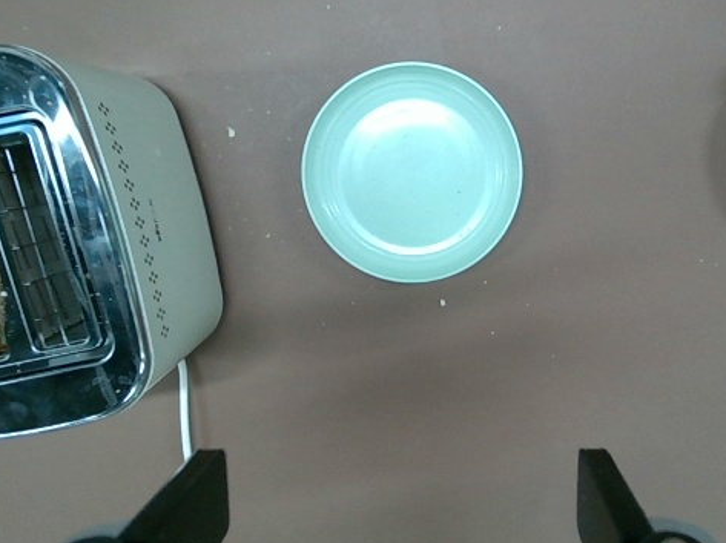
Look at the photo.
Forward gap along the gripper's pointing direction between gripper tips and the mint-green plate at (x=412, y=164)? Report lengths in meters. 0.399 meters
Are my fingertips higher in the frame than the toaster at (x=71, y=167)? No
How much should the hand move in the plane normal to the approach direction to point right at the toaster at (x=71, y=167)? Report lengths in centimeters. Left: 22.1 centimeters, then up: 8.7 centimeters
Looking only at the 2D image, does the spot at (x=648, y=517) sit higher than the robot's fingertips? No
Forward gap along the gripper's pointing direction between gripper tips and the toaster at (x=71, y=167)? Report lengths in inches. 8.3 inches
